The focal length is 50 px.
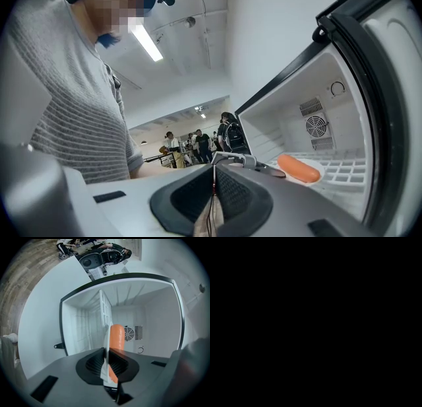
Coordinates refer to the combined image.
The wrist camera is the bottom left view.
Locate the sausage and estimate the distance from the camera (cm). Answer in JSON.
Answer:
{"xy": [117, 336], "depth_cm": 12.2}

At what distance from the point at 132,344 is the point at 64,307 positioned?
0.42m

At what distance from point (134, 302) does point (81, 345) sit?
0.37 metres

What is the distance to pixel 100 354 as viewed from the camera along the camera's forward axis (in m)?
0.09

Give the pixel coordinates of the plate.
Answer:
(106,337)

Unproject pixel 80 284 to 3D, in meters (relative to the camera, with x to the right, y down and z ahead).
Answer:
(-0.189, -0.297, 0.299)

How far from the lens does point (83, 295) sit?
14.4 cm

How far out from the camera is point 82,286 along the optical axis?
129 millimetres

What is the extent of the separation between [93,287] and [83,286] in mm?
39

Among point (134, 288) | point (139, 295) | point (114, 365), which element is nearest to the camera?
point (114, 365)

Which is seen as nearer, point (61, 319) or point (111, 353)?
point (111, 353)

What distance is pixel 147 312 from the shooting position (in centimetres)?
24.2

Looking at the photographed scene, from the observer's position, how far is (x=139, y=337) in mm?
269

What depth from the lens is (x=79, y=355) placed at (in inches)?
2.68

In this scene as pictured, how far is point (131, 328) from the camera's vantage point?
28.2 cm

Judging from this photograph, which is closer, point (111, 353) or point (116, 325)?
point (111, 353)

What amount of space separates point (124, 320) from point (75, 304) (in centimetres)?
27.7

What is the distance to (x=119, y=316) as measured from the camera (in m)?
0.30

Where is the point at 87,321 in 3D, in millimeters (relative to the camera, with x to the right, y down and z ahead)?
(-117, -15, 315)
